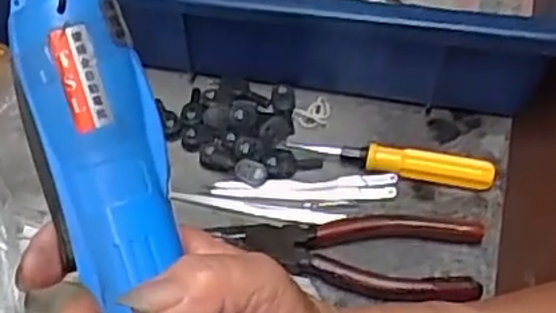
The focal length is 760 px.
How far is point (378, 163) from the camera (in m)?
0.433
